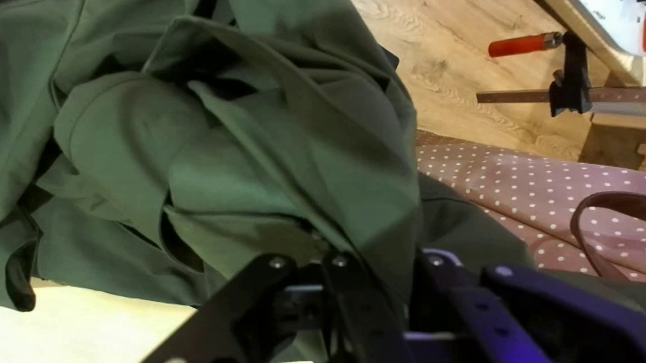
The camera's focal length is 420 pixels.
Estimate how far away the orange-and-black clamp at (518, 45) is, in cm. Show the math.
True size ≈ 9.1 cm
Opposite edges: (488, 50), (562, 39)
Apparent size = √((562 - 488)² + (50 - 39)²) = 75 px
Depth = focal length × true size / apparent size = 420 × 9.1 / 75 = 51.0 cm
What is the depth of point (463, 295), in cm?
10.3
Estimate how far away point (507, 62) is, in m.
1.343
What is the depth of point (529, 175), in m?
0.429
